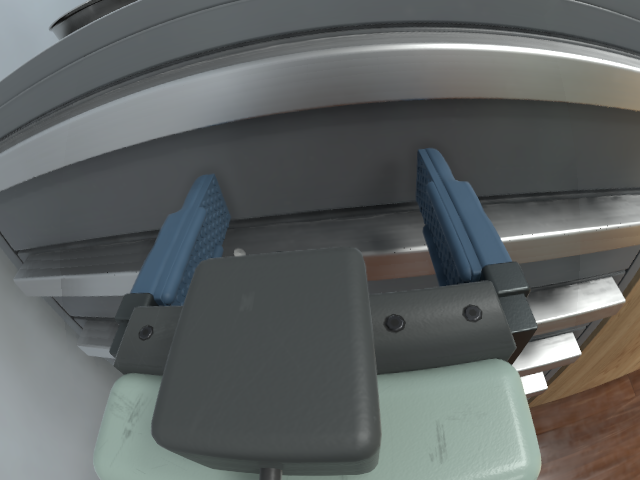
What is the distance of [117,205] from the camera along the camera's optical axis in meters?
0.199

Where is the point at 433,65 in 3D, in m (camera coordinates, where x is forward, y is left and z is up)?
(0.110, -0.044, 0.067)

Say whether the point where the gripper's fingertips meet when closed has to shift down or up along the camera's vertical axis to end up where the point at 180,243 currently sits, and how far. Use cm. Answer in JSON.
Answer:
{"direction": "down", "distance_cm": 2.8}

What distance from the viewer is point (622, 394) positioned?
2.201 feet

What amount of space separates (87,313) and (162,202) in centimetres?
21.3

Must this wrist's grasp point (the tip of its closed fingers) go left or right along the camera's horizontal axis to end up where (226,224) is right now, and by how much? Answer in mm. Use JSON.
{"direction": "left", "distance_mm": 45}

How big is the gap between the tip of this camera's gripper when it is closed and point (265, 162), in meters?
0.041

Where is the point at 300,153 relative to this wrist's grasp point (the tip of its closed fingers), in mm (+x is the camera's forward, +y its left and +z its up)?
(20, 9, 20)

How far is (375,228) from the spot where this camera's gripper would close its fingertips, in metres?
0.055

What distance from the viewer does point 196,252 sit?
0.414 ft

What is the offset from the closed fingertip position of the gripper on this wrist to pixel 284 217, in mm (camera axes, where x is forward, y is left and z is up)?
(54, 21, -12)

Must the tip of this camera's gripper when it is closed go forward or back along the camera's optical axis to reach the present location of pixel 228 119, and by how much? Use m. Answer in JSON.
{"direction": "back", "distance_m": 0.029}

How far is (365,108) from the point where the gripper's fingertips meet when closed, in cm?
4.7

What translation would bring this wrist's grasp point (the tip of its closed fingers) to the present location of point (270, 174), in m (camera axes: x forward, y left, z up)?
(0.029, 0.027, 0.011)

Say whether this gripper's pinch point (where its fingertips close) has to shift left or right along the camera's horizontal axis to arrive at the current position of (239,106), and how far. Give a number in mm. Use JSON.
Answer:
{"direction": "left", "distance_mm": 31}

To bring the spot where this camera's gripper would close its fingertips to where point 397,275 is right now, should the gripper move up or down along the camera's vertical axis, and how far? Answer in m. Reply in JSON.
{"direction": "down", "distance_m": 0.048}

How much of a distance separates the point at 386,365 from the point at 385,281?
0.626 ft

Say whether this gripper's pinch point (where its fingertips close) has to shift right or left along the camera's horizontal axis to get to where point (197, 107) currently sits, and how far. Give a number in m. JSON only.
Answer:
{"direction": "left", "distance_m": 0.049}

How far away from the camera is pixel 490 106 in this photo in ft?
0.499

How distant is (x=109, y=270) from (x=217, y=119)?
147 mm
